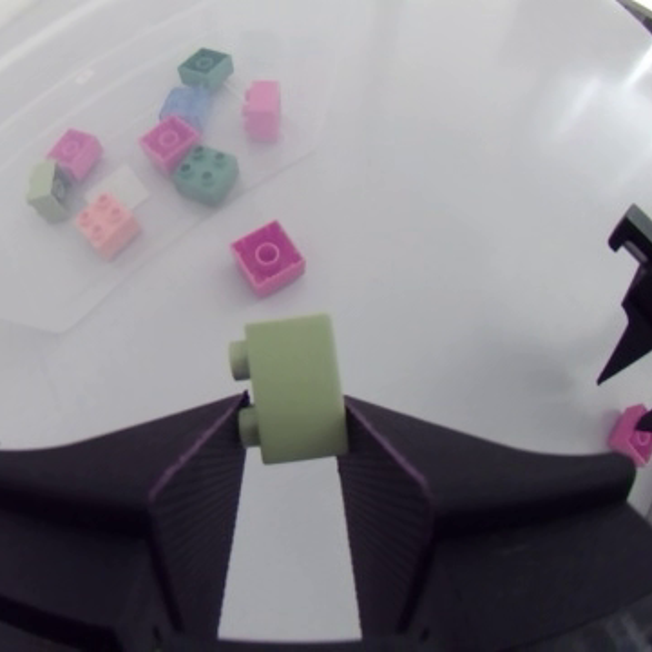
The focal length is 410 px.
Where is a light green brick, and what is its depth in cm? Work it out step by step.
Pixel: (294, 384)
Edge pixels: (278, 319), (297, 461)
Apparent size = sqrt((297 - 278)^2 + (461 - 319)^2) = 143 px
Physical size ≈ 3.3 cm
Distance from the camera = focal length * physical size / apparent size = 410 * 3.3 / 143 = 9.5 cm
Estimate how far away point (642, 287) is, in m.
0.143
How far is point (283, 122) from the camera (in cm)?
28.9
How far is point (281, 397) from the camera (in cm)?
9.0
